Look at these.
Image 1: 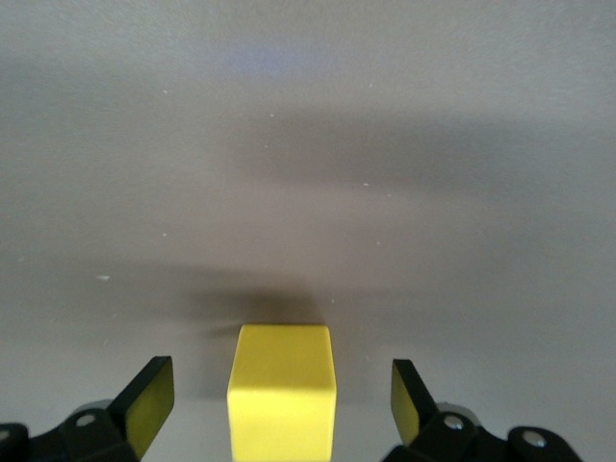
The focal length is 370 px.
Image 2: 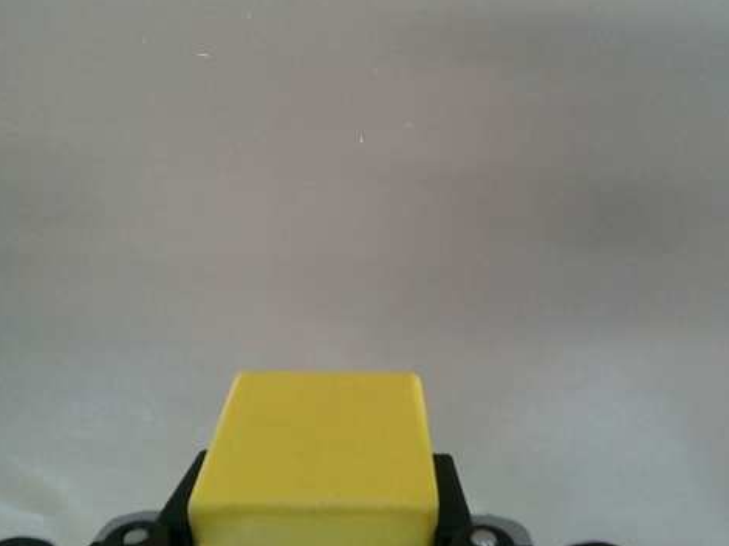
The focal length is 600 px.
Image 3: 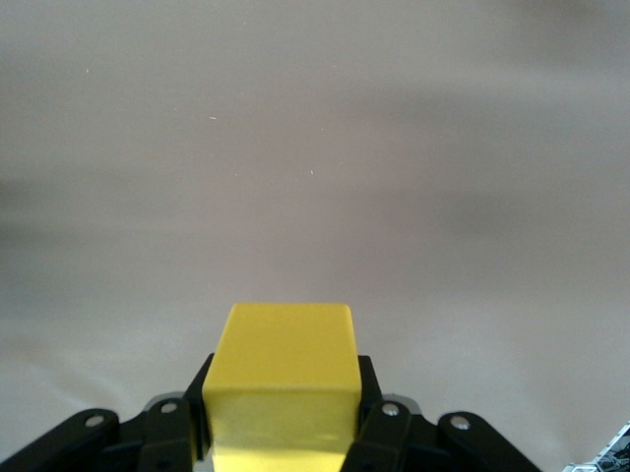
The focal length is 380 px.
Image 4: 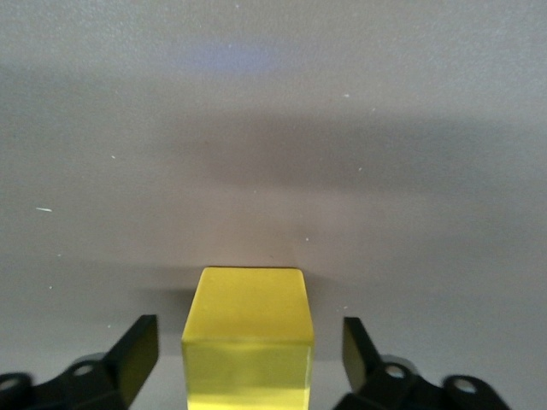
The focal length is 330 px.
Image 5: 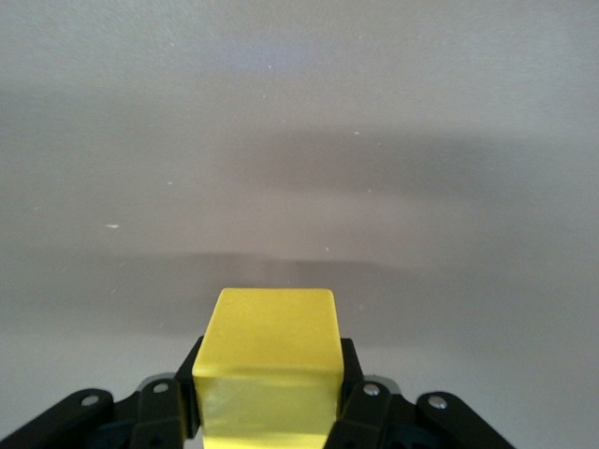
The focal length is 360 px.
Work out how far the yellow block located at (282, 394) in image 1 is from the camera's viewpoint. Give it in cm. About 16.7 centimetres.
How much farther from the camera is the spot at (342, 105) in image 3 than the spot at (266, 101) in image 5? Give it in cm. 24.2 centimetres.
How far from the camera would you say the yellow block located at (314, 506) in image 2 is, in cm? About 11.5 centimetres.
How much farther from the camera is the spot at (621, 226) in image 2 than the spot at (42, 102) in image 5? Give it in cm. 33.5 centimetres.
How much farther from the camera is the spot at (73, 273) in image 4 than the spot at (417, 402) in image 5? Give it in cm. 5.3 centimetres.
